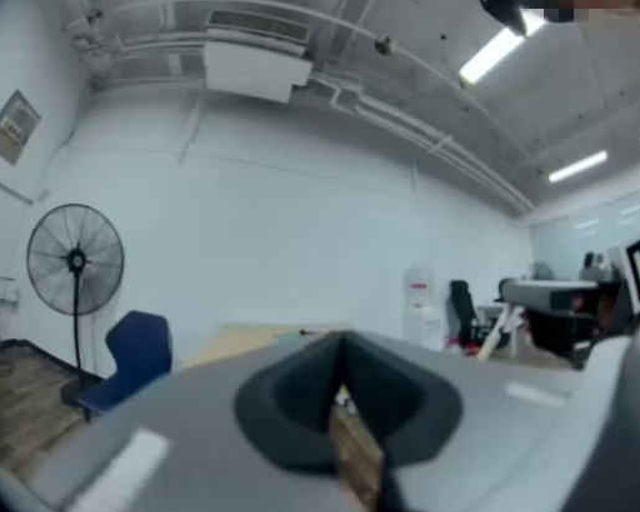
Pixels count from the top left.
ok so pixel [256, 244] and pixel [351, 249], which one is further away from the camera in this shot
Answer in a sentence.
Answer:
Checking pixel [256, 244] against pixel [351, 249], the farther from the camera turns out to be pixel [351, 249].
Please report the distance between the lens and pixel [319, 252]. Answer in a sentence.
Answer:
From the lens, pixel [319, 252] is about 159cm away.
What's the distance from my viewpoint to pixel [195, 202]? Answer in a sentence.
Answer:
Seen from the camera, pixel [195, 202] lies at a depth of 135cm.
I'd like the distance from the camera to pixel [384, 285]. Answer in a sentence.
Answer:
Pixel [384, 285] appears at a camera distance of 173cm.
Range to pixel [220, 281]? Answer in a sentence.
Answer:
In this image, the depth of pixel [220, 281] is roughly 135cm.
